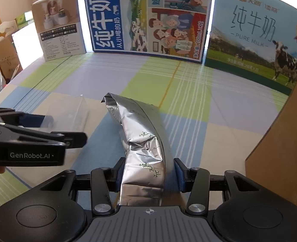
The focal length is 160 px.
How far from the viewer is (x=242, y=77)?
0.302m

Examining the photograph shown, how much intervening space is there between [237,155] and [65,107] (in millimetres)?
269

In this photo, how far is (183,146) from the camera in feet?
0.635

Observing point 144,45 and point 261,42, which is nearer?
point 261,42

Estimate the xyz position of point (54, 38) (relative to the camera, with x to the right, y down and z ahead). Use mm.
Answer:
(-244, -215, 327)

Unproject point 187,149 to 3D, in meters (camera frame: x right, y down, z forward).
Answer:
(0.048, 0.035, 0.190)

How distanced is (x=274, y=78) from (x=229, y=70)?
10.8 centimetres

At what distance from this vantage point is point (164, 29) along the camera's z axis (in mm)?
294

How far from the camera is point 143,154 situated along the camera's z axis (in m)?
0.104

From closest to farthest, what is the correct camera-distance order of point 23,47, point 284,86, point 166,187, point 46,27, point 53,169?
point 166,187, point 53,169, point 284,86, point 46,27, point 23,47

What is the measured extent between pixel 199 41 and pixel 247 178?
297mm

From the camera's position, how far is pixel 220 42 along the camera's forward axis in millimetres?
274

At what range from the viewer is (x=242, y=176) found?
7.7cm

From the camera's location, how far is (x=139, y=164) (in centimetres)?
10.0

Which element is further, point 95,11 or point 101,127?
point 95,11

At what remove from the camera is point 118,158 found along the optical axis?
18.4 cm

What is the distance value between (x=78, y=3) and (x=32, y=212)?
41.0 centimetres
